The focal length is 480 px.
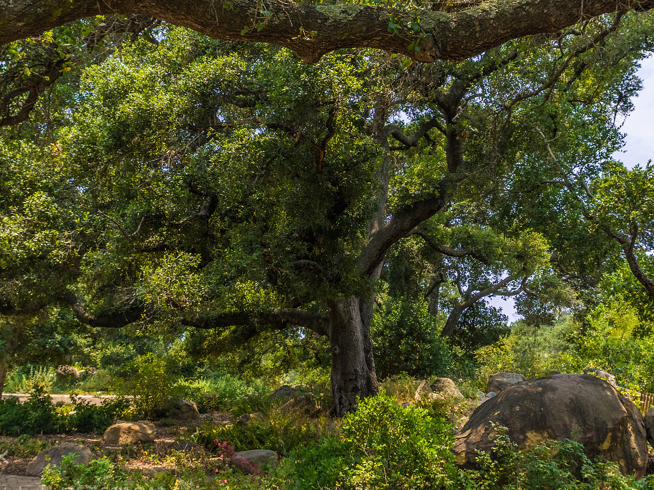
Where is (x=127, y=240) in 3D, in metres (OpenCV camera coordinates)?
(-3.35, -0.09, 8.14)

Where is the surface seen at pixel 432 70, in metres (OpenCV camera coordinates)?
(2.10, -3.50, 9.62)

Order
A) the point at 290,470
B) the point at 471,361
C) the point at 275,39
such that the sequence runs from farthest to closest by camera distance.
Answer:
the point at 471,361, the point at 290,470, the point at 275,39

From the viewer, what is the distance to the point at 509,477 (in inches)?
190

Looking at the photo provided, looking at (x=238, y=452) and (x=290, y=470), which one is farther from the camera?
(x=238, y=452)

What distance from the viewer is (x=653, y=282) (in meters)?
8.20

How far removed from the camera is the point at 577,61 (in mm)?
10564

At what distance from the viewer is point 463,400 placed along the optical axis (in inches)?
515

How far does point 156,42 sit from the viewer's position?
9.87m

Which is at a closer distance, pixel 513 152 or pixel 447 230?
pixel 513 152

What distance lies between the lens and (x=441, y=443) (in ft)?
18.7

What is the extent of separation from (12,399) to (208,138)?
8978 millimetres

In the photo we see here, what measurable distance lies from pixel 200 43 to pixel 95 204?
12.3 ft

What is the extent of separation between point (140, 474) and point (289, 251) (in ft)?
13.7

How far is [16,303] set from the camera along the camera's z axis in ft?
30.9

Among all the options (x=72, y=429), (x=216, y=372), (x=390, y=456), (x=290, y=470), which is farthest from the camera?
(x=216, y=372)

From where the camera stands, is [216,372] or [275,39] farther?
[216,372]

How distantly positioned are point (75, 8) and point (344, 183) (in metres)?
5.39

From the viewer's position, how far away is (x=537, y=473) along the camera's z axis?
14.4 ft

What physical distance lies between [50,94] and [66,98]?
1.84 meters

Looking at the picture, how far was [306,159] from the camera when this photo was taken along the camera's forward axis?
26.9ft

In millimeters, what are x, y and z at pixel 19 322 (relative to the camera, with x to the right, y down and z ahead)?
(-8869, 2223, 14010)

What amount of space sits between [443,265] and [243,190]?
1442 cm
